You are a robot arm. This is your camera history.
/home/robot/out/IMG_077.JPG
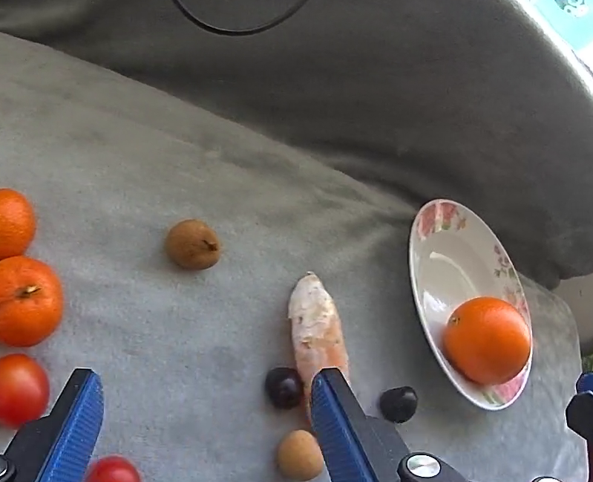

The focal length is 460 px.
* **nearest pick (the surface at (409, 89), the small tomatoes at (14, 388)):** The small tomatoes at (14, 388).
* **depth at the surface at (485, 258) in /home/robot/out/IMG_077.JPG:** 0.415 m.
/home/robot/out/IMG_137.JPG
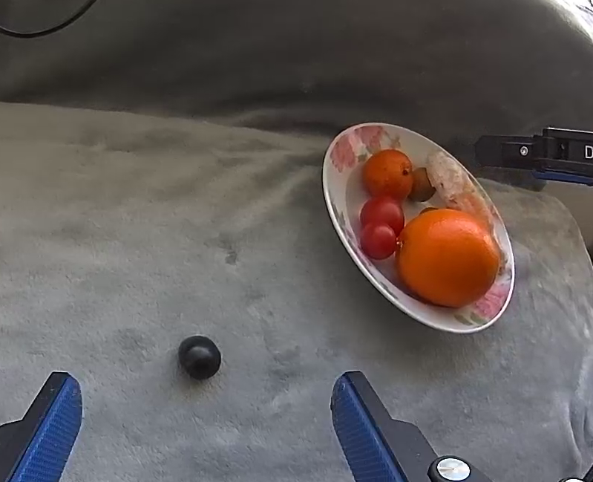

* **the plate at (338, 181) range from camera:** 0.323 m.
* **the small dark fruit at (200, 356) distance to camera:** 0.222 m.
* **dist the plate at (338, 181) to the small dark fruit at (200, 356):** 0.162 m.
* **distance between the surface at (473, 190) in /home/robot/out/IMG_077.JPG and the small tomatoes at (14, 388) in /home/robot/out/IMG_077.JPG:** 0.411 m.
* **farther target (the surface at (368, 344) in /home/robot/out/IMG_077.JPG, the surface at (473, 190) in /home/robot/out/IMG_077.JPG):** The surface at (473, 190) in /home/robot/out/IMG_077.JPG.
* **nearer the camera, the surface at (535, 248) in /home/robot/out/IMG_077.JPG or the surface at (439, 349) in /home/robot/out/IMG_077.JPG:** The surface at (439, 349) in /home/robot/out/IMG_077.JPG.
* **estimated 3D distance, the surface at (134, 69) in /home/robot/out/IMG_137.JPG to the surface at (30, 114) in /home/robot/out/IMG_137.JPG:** 0.087 m.
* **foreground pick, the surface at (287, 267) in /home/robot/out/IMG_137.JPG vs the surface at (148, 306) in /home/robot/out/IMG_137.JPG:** The surface at (148, 306) in /home/robot/out/IMG_137.JPG.
